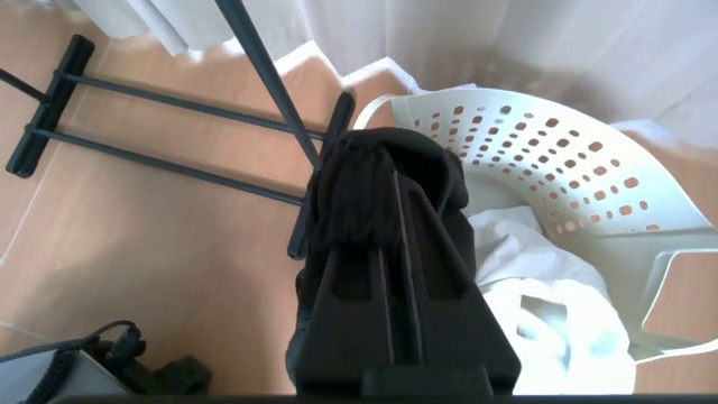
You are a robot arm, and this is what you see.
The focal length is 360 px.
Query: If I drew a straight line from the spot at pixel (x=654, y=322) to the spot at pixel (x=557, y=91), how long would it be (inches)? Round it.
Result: 20 inches
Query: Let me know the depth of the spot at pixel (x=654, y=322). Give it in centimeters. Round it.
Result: 73 centimeters
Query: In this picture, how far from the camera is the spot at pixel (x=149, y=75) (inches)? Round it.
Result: 38 inches
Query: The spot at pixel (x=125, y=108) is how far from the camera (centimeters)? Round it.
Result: 94 centimeters
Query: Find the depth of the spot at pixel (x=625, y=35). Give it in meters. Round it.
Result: 0.57 meters
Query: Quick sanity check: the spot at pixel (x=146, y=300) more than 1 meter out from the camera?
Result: No
